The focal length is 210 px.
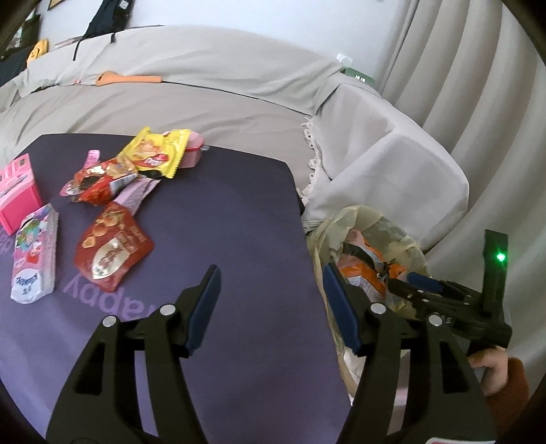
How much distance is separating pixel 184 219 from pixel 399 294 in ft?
0.85

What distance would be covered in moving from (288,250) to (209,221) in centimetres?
9.0

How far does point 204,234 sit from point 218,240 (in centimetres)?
1.6

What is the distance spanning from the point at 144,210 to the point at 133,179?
0.138 feet

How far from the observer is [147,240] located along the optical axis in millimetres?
171

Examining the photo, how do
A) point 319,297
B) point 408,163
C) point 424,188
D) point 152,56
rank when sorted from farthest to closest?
point 152,56 → point 424,188 → point 408,163 → point 319,297

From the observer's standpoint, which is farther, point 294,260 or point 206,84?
point 206,84

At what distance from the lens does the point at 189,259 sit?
0.587 feet

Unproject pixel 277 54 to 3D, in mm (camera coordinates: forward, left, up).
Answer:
(655, -27, 656)

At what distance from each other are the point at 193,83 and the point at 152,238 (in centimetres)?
81.6

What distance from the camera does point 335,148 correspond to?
47.5cm

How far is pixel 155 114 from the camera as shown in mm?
439

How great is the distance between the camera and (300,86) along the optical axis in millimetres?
726

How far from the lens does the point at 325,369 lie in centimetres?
13.8

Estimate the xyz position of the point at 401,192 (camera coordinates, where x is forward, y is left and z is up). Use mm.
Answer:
(340, -249, 48)

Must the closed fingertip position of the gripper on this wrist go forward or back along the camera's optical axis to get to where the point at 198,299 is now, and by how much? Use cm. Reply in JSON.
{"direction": "back", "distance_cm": 5.0}

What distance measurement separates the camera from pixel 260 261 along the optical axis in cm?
20.1

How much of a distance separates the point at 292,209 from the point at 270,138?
0.30 meters

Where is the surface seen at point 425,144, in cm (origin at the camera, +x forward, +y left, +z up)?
(28.1, -27.5, 13.0)

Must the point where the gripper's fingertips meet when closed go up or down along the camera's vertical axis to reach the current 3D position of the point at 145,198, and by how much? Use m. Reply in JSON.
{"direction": "up", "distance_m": 0.058}

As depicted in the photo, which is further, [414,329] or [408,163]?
[408,163]

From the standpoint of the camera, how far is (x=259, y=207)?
0.844 feet

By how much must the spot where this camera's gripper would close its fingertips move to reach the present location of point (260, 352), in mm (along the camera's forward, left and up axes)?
(7, 8, -69)

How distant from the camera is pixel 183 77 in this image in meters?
0.69

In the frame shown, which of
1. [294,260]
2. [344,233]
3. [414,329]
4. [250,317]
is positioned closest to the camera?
[414,329]

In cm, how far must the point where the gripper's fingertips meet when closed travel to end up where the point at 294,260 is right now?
8.8

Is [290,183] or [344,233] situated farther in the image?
[290,183]
